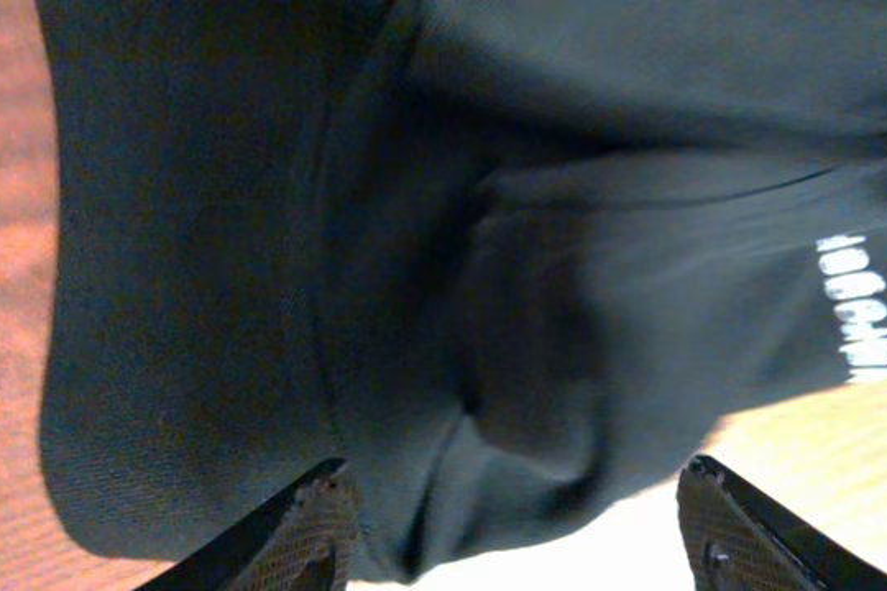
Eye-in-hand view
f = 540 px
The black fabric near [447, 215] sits 7.6 cm from the gripper's fingertips.
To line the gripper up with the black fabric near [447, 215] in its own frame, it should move 1.9 cm to the left and 2.8 cm up.
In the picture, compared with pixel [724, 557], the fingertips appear higher.
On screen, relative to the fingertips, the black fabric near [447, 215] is higher.
